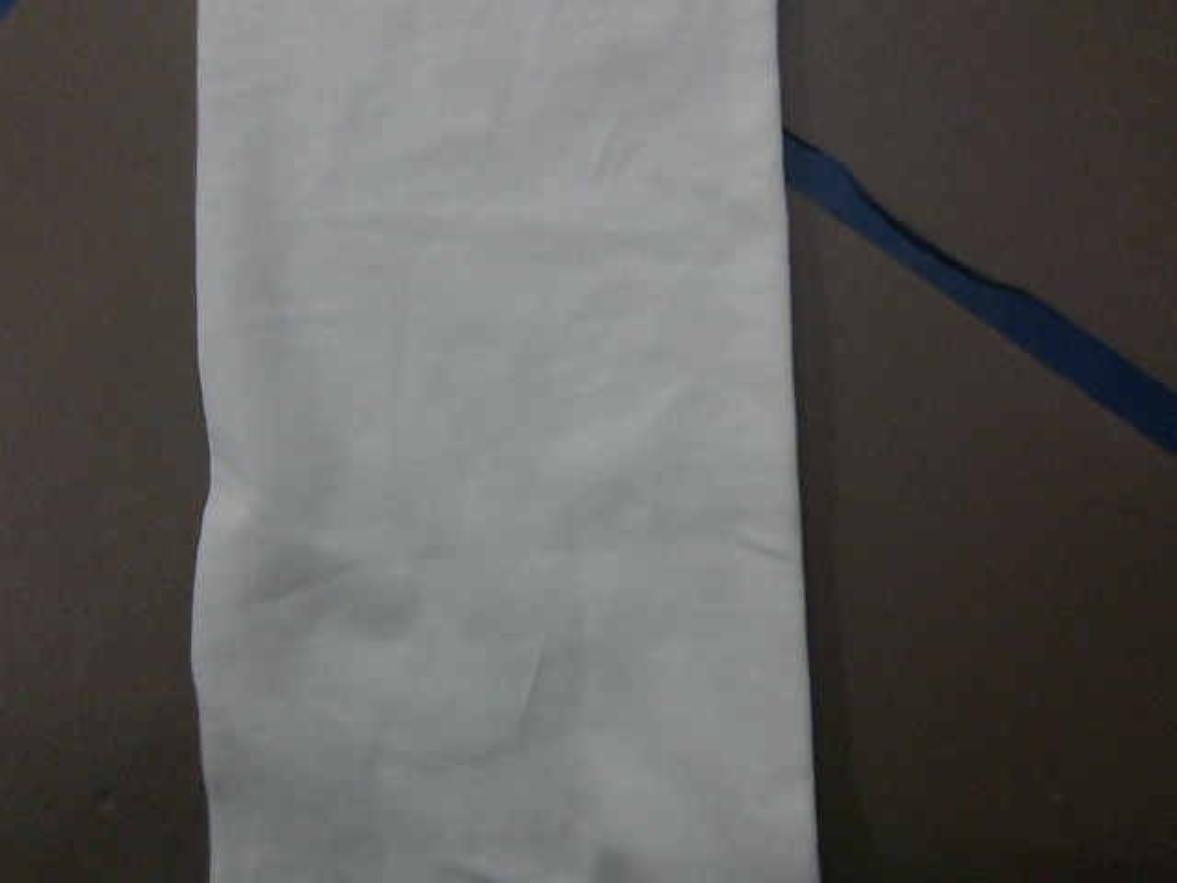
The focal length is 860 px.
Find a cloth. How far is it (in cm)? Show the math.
Position in the image: (501, 626)
Edge pixels: (210, 441), (793, 441)
Apparent size = 793 − 210 = 583 px
Physical size ≈ 12.0 cm
Depth = focal length × physical size ÷ apparent size = 860 × 12.0 ÷ 583 = 17.7 cm
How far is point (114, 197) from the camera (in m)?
0.195
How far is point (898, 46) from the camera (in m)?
0.174
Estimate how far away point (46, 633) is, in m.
0.182
